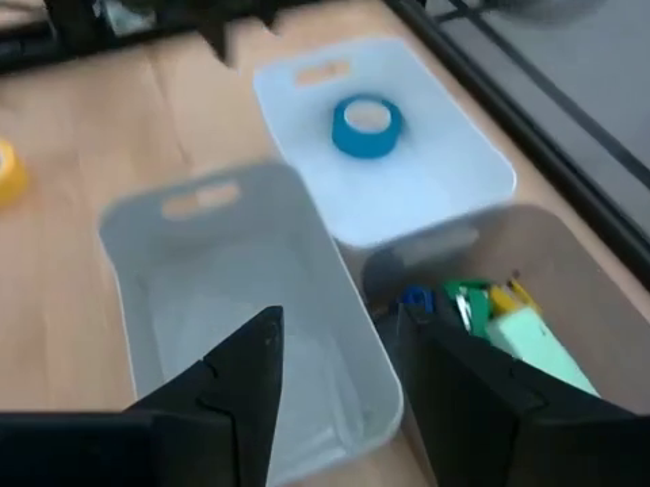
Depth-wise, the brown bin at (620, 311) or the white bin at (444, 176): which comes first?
The brown bin
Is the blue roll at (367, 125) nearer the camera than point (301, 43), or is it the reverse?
The blue roll at (367, 125)
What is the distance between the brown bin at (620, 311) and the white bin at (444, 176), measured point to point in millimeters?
166mm
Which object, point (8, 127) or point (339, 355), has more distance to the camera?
Point (8, 127)
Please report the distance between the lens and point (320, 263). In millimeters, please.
307mm
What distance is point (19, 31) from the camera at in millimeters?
475mm
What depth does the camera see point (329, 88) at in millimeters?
408mm
